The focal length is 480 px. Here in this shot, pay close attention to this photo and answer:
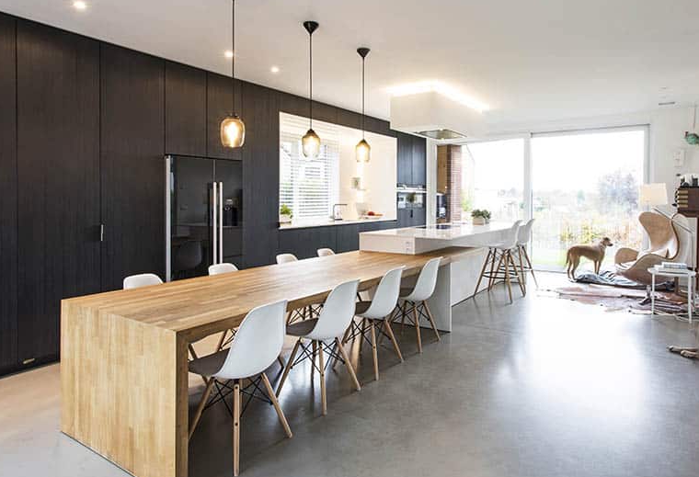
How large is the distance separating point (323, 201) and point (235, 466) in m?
6.18

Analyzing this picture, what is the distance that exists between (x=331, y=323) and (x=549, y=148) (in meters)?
7.44

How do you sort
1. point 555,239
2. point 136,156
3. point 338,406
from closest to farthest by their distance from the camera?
point 338,406
point 136,156
point 555,239

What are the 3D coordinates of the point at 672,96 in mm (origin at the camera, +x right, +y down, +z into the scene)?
(4501, -1971, 6693)

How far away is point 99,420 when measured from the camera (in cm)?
248

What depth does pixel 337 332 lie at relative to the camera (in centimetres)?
308

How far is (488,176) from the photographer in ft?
31.6

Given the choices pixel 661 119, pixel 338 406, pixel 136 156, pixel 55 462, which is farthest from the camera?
pixel 661 119

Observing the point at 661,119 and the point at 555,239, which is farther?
the point at 555,239

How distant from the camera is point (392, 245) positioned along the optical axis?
5.24 meters

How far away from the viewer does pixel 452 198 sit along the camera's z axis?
10.2m

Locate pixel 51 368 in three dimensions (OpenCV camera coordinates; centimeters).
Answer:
(-244, 106, 393)

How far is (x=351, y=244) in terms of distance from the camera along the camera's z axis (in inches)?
305

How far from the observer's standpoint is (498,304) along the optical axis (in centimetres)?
616

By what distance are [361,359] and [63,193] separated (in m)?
2.88

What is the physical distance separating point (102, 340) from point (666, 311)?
19.8 ft

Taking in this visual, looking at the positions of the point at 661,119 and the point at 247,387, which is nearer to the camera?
the point at 247,387

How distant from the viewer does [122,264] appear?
451 centimetres

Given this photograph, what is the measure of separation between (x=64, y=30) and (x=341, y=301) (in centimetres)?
331

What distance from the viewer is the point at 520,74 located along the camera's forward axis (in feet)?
18.0

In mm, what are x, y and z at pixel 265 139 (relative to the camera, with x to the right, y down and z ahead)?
(-1053, -1242, 6021)

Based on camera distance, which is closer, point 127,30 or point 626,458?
point 626,458

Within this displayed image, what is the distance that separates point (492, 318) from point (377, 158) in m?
4.41
